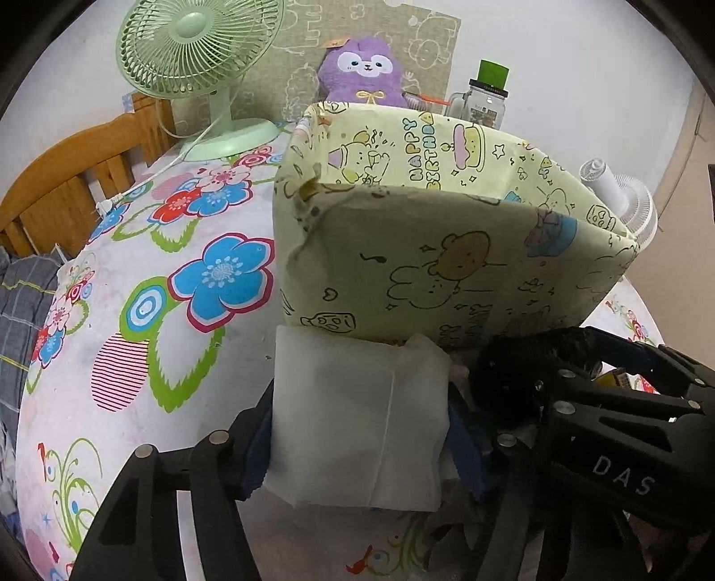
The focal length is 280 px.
Q1. Estimate depth: point x=208, y=483. A rough figure will do. Tell me briefly.
A1. Estimated at 2 in.

Q2. Point x=185, y=258 vs point x=373, y=468: how much deeper into the scene is the first? A rough figure will do. Tell me briefly.
A2. The gap is 4 in.

Q3. Depth reading at point x=156, y=427? A rough figure will do. Tell me briefly.
A3. Approximately 4 in.

Q4. Estimate how far from the lens point x=288, y=405 is. A rough figure will do. Tell me briefly.
A4. I'd estimate 4 in.

Q5. Which is closer to the camera if you compare point x=505, y=444 and point x=584, y=334? Tell me briefly.
A5. Point x=505, y=444 is closer to the camera.

Q6. I want to know how far point x=208, y=483 is from point x=584, y=334. A rough figure will do. Tell me briefly.
A6. The distance is about 8 in.

Q7. If I drew a straight line from point x=156, y=427 to point x=288, y=405, how long would it be? A rough figure will do. Tell me briefly.
A7. 4 in or so.

